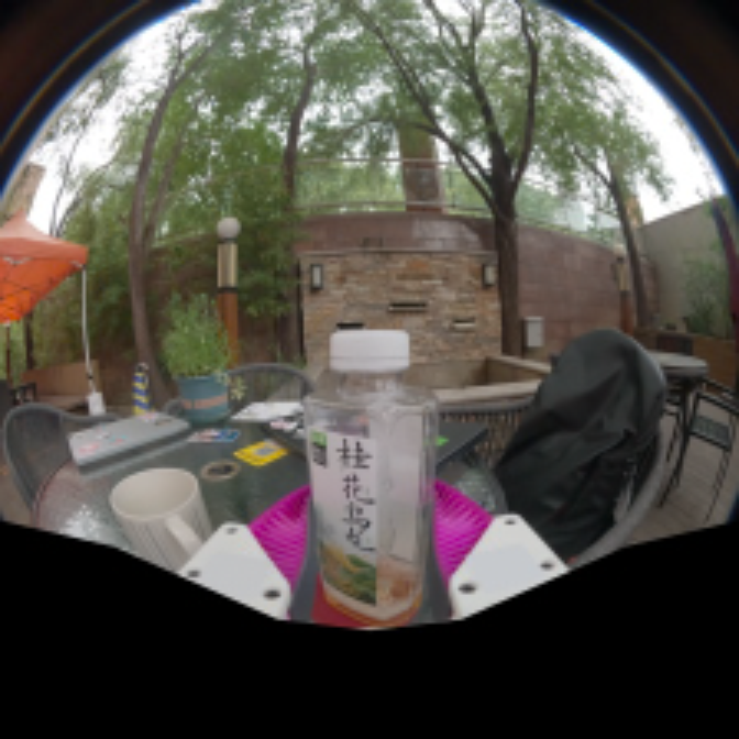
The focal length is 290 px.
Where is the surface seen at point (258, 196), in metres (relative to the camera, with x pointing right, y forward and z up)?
(-1.214, 2.534, 1.854)

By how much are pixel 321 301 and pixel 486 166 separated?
9.502 feet

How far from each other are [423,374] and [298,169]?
9.771 ft

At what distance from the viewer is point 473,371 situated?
11.798 ft

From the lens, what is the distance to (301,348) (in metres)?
3.177

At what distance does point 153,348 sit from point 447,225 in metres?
3.874

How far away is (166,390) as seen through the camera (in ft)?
8.928

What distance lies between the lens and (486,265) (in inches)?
134.75

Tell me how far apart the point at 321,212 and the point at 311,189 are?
34.3cm

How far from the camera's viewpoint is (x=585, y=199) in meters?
3.167

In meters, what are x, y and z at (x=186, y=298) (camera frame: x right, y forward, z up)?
(-2.021, 2.612, 0.758)

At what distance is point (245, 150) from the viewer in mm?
2376

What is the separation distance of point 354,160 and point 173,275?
8.406ft

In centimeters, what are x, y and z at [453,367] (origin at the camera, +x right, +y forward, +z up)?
(103.7, 353.9, 0.1)

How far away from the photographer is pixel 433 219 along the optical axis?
3.223 metres

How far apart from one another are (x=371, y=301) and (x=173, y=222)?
260.8 centimetres

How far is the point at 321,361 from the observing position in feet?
10.632

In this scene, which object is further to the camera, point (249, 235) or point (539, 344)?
point (539, 344)

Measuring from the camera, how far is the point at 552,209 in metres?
3.189
